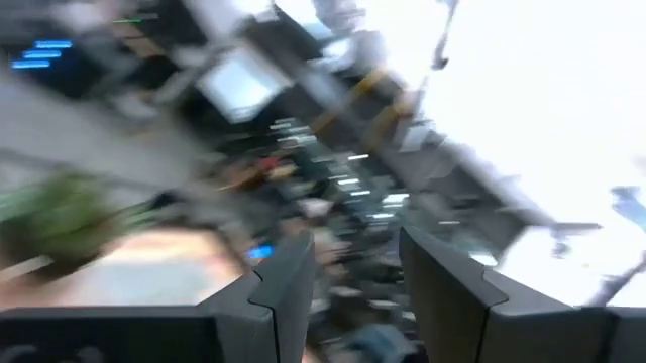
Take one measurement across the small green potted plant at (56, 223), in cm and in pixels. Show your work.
Real size ≈ 9.2 cm
Edges: (39, 184), (76, 269)
Size in the image = √((76 − 39)² + (269 − 184)²) = 93 px
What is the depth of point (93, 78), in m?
2.976
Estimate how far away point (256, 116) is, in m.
4.028
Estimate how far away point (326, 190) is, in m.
3.863
